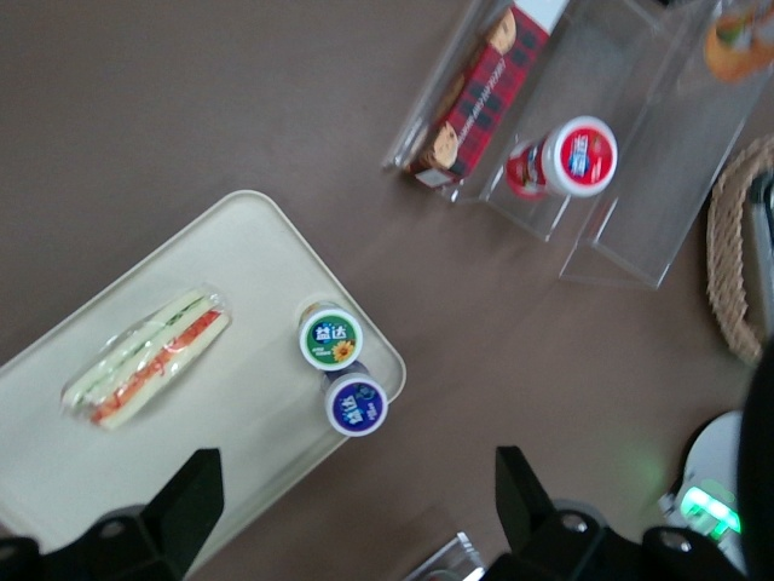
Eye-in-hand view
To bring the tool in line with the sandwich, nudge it left.
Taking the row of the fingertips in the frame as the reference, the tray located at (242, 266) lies above it.
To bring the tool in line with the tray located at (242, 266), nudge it left.
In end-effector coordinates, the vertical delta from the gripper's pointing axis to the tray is 38 mm up.
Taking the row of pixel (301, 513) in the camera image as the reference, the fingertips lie above it.
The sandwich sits 395 mm from the camera.
